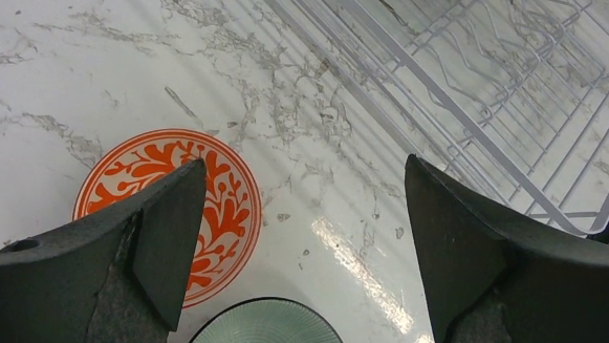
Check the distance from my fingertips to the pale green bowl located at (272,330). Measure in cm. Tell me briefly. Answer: 17.0 centimeters.
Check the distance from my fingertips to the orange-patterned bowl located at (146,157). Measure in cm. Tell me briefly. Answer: 17.9 centimeters.
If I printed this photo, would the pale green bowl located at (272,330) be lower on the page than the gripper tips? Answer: Yes.
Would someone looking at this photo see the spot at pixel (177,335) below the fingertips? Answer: Yes.
